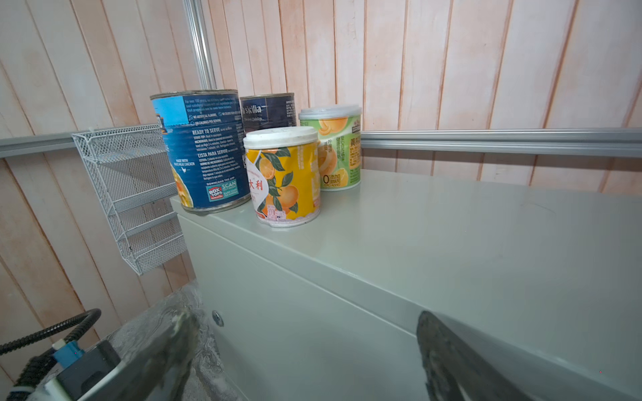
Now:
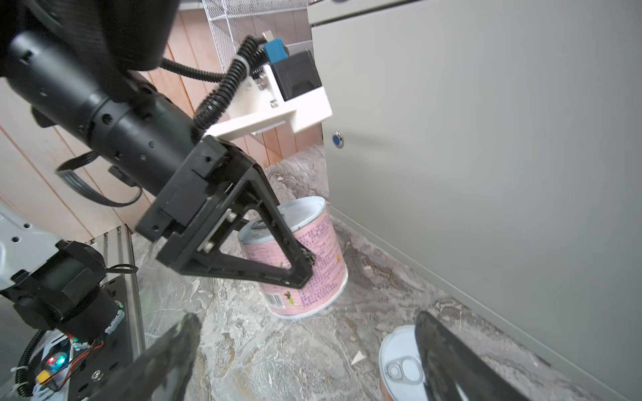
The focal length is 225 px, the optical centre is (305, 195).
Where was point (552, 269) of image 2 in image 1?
out of view
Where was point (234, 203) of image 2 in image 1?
moved
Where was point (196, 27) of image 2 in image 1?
[66, 162]
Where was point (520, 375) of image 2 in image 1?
out of view
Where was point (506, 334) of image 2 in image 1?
out of view
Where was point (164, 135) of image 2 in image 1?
out of view
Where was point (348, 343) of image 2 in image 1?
out of view
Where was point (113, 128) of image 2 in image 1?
out of view
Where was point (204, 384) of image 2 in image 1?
out of view
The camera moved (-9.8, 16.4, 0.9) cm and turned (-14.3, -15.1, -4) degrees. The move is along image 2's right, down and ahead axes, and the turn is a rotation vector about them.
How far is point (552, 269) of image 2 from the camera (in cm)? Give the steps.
In image 1: out of view, so can't triangulate
Estimated depth ≈ 20.8 cm
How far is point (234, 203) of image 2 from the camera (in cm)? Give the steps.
In image 1: it moved, so can't triangulate
Estimated depth ≈ 12.5 cm
